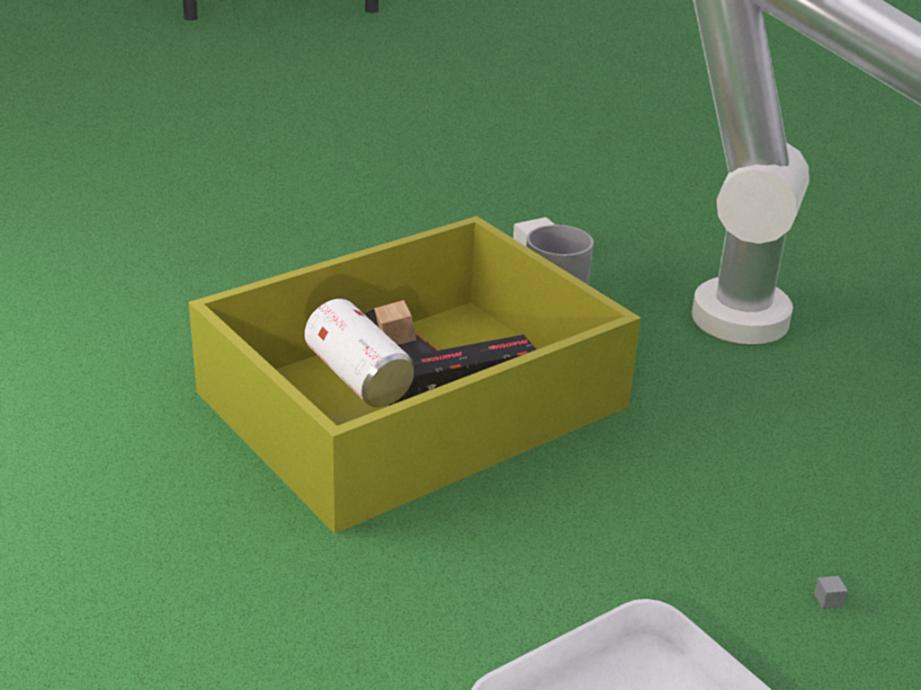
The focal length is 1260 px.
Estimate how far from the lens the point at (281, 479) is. Approximately 4.3 feet.
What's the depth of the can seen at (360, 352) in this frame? Approximately 4.2 feet.
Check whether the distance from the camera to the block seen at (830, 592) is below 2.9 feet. Nope.
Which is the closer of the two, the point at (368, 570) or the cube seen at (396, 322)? The point at (368, 570).
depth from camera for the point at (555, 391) Approximately 4.5 feet.
